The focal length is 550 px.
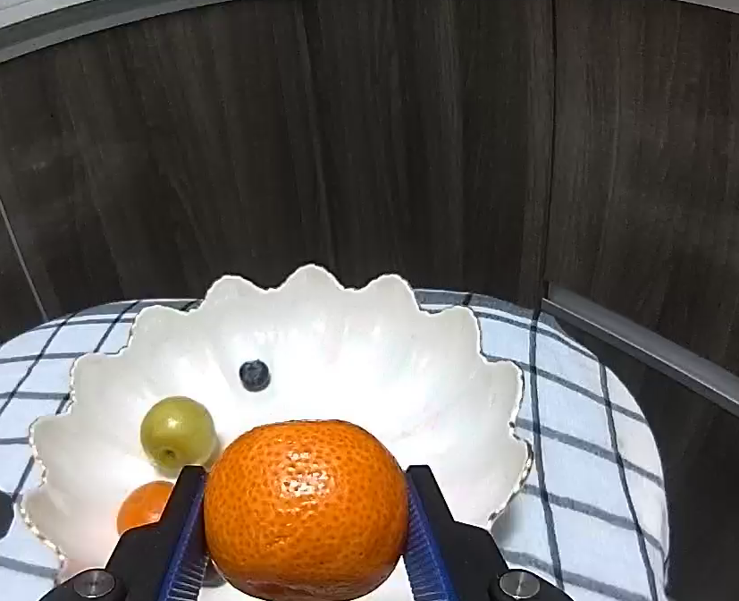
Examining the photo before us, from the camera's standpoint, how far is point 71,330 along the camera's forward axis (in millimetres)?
479

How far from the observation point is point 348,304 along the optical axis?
0.39 metres

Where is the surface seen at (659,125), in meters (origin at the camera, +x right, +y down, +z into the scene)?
(0.248, -0.148, 0.404)

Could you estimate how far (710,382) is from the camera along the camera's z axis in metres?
0.45

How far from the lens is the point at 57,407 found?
1.272 feet

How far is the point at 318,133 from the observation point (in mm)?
777

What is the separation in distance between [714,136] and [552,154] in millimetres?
169

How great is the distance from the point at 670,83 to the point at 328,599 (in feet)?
1.47

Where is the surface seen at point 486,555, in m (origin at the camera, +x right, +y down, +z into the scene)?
(0.021, 0.044, 0.087)

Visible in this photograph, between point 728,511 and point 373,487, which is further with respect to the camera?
point 728,511

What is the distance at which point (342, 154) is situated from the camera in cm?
76.0

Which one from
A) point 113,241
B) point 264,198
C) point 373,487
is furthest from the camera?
point 264,198

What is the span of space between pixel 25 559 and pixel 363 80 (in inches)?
24.44

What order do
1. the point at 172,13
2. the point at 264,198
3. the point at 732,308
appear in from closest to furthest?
the point at 732,308, the point at 172,13, the point at 264,198

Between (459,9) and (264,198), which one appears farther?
(264,198)

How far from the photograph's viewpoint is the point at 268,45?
67.4 cm

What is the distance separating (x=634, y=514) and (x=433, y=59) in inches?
18.93

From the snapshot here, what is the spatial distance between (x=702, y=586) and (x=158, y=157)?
0.86 meters

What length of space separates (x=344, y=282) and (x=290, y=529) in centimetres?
80.9

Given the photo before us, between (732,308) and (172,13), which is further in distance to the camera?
(172,13)

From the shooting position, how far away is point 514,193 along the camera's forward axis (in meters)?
0.56

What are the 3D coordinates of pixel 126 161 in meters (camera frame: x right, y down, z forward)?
(-0.288, -0.172, 0.605)

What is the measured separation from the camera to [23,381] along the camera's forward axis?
0.41 metres
